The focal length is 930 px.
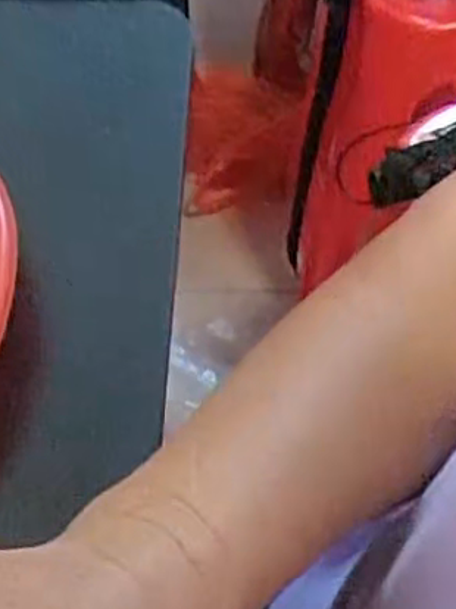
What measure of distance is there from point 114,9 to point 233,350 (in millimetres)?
792

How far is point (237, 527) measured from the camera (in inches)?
9.31

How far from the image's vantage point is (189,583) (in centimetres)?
21.8

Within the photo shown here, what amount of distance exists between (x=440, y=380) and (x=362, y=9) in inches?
28.98

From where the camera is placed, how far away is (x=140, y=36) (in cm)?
46.2

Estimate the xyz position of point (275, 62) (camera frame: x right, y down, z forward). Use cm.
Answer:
(6.1, -30.6, 121.3)

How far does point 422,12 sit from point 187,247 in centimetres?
61.1

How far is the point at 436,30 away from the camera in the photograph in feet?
3.010

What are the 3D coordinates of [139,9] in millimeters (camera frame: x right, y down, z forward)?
(-43, -140, 456)

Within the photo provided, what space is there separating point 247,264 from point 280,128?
10.83 inches

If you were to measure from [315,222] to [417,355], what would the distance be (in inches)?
31.73

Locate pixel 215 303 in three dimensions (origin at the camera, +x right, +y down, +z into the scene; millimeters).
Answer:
(-16, 1, 1191)

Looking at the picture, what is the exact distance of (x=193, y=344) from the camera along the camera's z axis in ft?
3.935

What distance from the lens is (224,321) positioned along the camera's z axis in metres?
1.194

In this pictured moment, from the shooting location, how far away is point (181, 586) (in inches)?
8.51

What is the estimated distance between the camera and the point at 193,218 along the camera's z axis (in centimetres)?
140.5

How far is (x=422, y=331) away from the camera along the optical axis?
313 millimetres
